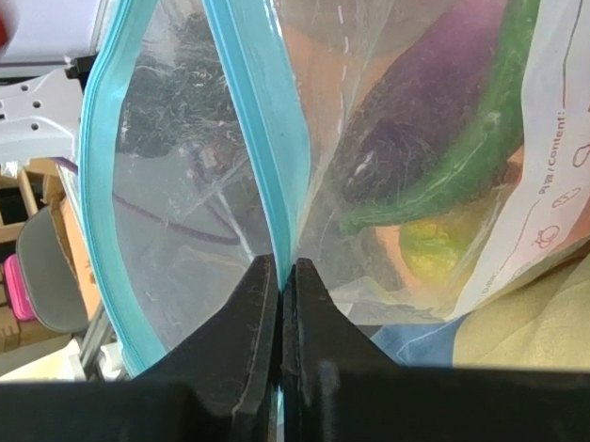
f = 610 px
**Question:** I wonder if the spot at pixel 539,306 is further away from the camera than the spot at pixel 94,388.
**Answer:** Yes

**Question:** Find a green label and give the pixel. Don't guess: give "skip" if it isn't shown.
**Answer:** skip

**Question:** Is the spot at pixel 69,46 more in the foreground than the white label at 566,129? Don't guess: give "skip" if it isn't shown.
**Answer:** No

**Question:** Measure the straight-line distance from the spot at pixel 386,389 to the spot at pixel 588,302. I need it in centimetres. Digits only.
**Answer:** 21.9

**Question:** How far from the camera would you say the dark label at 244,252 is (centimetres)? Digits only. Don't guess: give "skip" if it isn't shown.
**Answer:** skip

